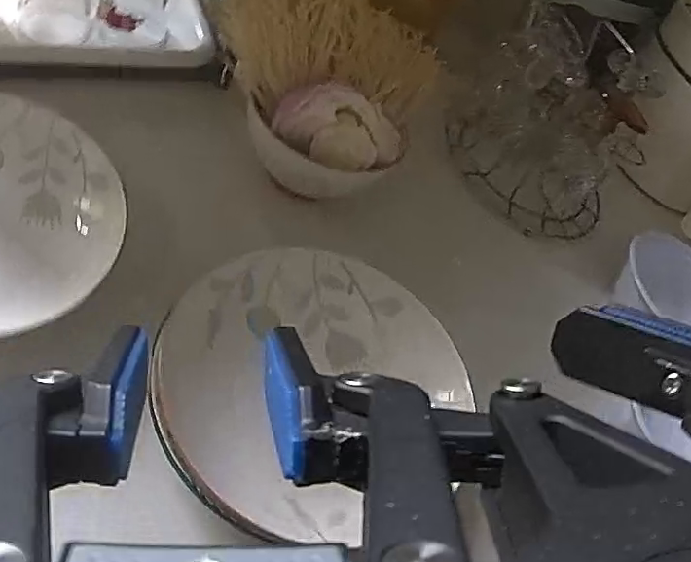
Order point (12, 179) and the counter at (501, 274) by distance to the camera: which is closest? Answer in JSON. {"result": "point (12, 179)"}
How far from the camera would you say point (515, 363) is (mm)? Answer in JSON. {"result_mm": 518}
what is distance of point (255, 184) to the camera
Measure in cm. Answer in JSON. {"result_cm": 51.9}
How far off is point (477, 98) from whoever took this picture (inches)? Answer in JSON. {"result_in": 22.7}
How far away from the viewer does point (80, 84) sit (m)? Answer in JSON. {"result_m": 0.508}
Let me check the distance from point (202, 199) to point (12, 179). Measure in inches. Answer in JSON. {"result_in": 5.1}
